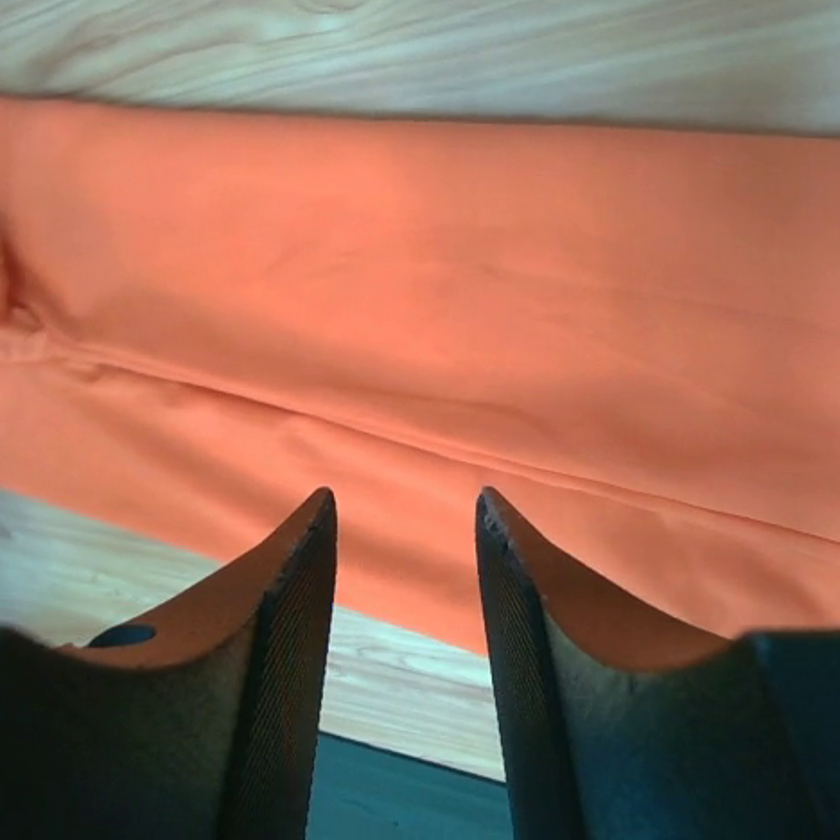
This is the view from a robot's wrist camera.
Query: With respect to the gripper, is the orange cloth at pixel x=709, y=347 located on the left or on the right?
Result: right
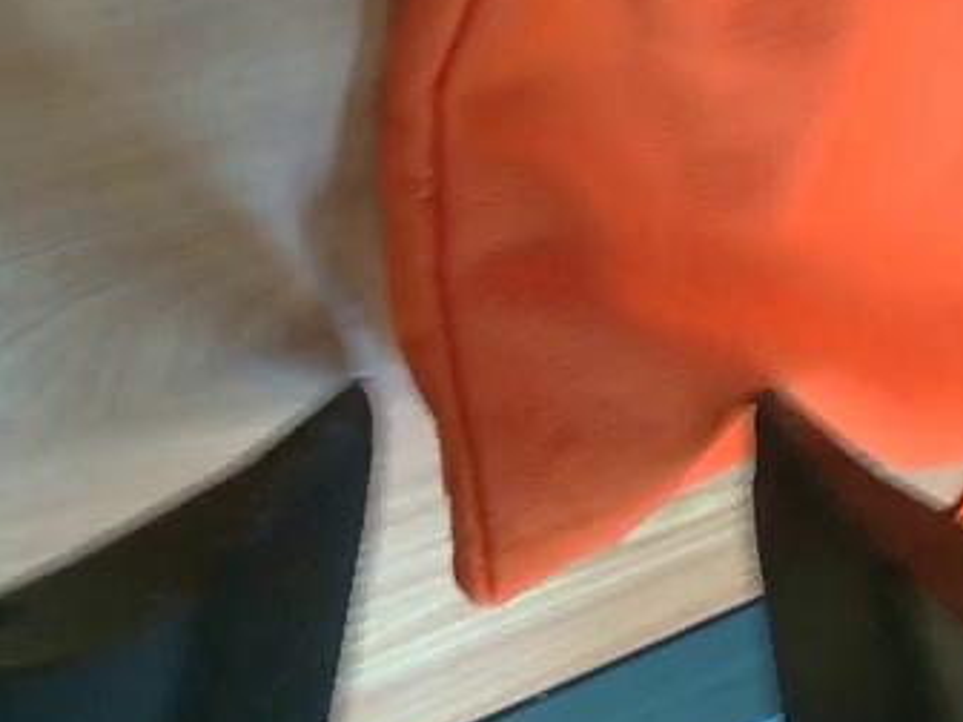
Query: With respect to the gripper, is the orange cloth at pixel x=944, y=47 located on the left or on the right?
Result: right
